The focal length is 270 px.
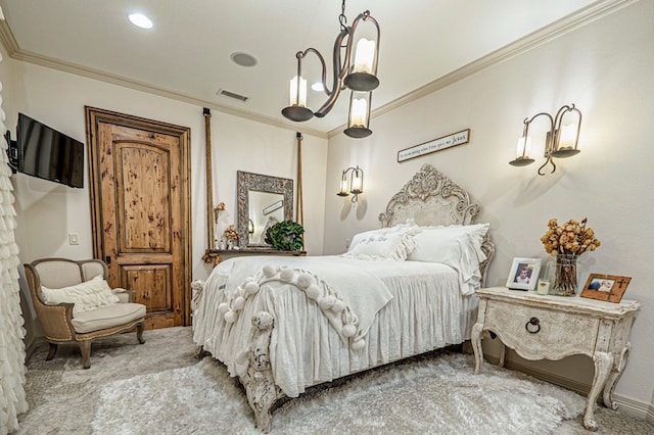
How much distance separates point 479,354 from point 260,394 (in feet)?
5.38

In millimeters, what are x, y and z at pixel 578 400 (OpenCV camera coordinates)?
(1617, 1177, 1739)

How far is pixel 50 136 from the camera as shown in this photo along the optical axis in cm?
231

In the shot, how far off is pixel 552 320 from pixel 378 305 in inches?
41.6

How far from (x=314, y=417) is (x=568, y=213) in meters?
2.24

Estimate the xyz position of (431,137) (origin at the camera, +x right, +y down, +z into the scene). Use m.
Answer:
(1.16, -0.89, 3.00)

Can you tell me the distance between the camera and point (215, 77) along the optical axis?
9.68ft

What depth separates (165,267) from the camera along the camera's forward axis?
10.6ft

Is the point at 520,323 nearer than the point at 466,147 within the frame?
Yes

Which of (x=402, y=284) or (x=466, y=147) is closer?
(x=402, y=284)

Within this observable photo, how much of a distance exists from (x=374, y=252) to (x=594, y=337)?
159 centimetres

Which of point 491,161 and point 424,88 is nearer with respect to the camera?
point 491,161

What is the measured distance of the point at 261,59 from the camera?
8.72 feet

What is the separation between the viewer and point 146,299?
3107 millimetres

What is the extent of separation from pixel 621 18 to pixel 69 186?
4629 millimetres

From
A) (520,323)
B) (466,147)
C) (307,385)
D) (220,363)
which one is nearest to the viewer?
(307,385)

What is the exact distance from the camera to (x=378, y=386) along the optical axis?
73.2 inches

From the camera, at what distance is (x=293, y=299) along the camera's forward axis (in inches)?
58.5

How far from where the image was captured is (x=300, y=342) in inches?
58.1

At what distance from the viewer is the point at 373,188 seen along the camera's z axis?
146 inches

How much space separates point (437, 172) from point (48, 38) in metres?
3.81

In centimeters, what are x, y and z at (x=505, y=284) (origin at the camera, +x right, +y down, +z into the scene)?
(153, 58, 233)

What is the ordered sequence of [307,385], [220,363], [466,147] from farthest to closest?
1. [466,147]
2. [220,363]
3. [307,385]
